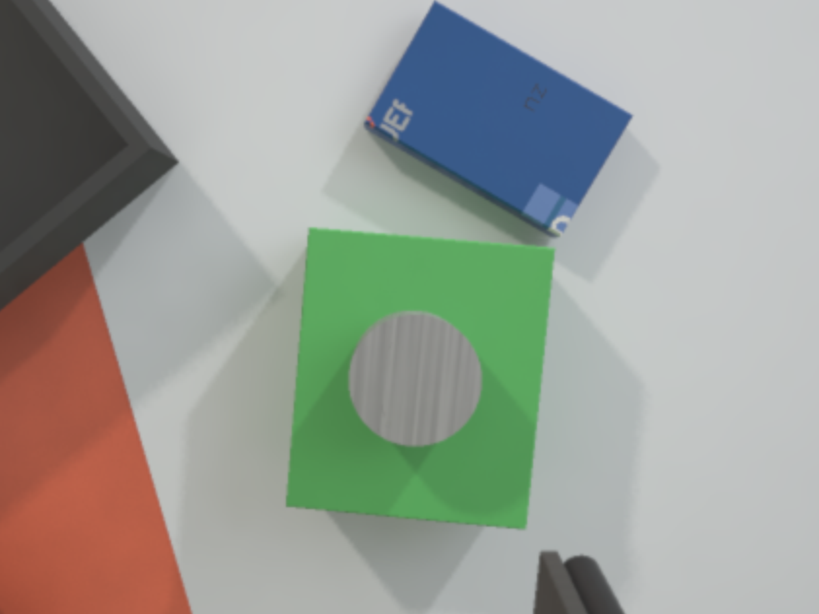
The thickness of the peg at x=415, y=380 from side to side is 32 millimeters.
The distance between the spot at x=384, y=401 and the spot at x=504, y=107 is 90 millimeters.
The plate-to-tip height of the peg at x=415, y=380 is 16 millimeters.
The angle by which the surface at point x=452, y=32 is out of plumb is 90°.
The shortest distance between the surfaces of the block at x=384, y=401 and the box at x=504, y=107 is 6 millimeters.
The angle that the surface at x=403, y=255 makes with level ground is 0°.
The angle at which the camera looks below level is 86°.
